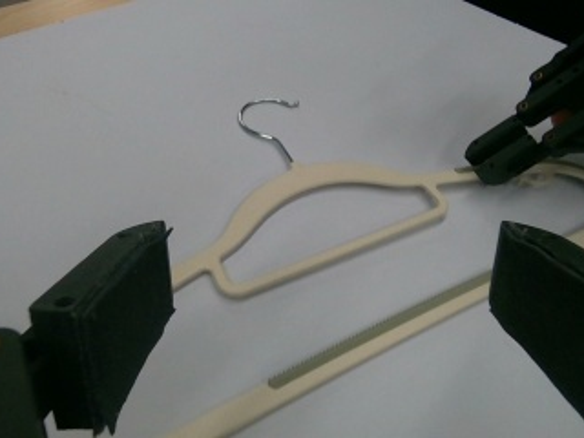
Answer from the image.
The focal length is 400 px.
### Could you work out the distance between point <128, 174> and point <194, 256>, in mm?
78

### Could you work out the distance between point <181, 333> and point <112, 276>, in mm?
129

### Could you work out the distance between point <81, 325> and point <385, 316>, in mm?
173

